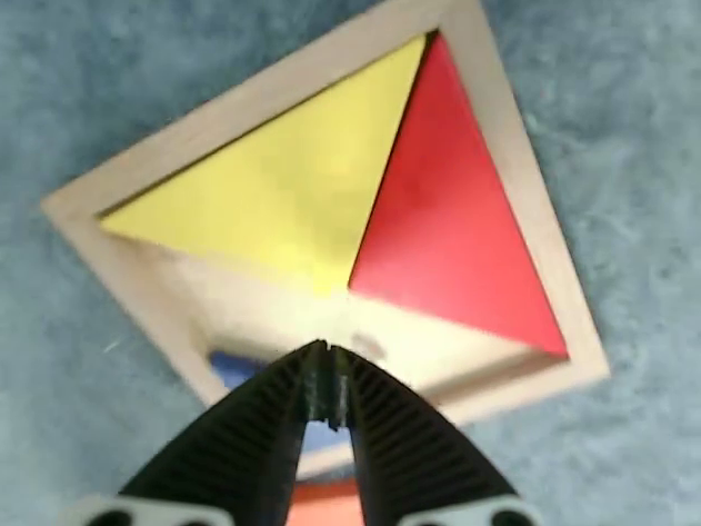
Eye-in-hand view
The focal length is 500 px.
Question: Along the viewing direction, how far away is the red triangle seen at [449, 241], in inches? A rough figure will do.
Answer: 5

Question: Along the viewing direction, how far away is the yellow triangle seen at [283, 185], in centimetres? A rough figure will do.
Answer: 13

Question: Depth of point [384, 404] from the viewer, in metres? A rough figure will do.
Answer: 0.10

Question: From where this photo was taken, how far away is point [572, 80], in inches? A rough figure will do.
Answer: 5

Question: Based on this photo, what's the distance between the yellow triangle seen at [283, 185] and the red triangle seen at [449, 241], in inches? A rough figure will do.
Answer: 2

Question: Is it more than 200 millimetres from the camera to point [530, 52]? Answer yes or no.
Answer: no

